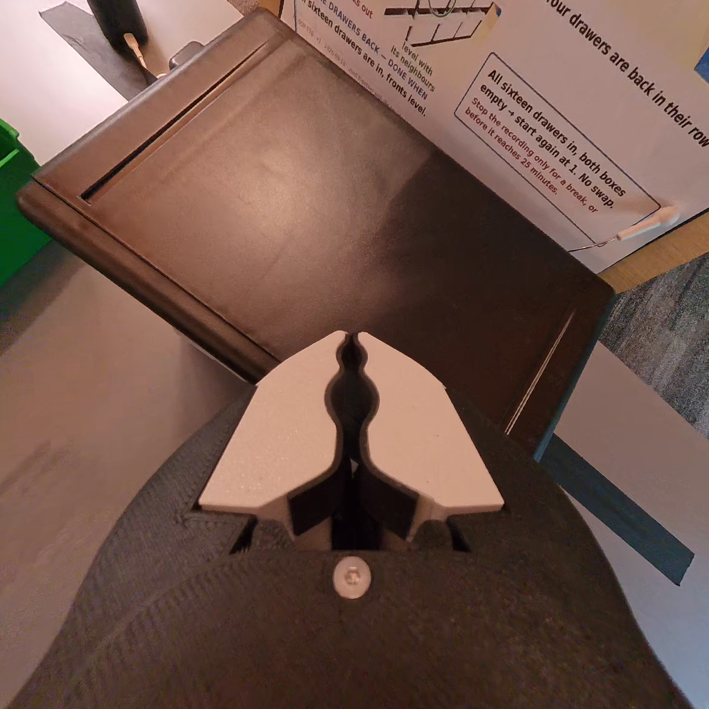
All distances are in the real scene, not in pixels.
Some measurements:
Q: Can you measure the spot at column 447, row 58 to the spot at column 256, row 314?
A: 19.0 cm
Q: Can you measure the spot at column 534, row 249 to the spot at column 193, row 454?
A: 19.0 cm
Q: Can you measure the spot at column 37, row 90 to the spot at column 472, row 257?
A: 51.3 cm
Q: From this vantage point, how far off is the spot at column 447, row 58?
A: 18.9 cm
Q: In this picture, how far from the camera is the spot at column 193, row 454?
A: 7.4 cm
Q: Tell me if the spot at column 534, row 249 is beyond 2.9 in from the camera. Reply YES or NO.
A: YES
